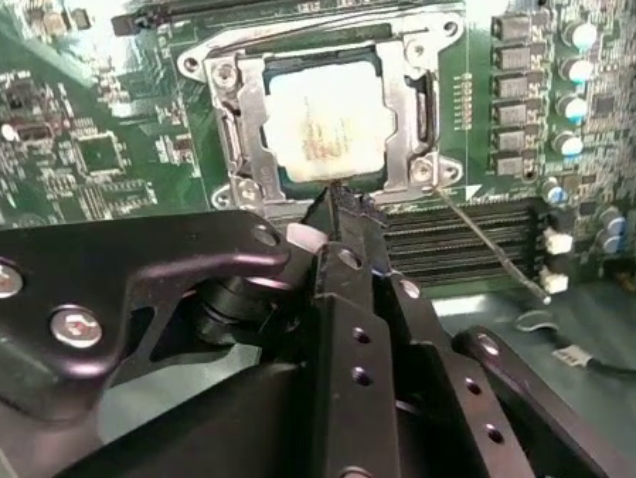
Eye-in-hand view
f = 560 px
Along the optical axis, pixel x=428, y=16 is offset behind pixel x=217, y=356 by 9 cm.
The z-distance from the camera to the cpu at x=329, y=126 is 21 cm.
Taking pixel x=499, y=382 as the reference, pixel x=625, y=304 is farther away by 13 cm.
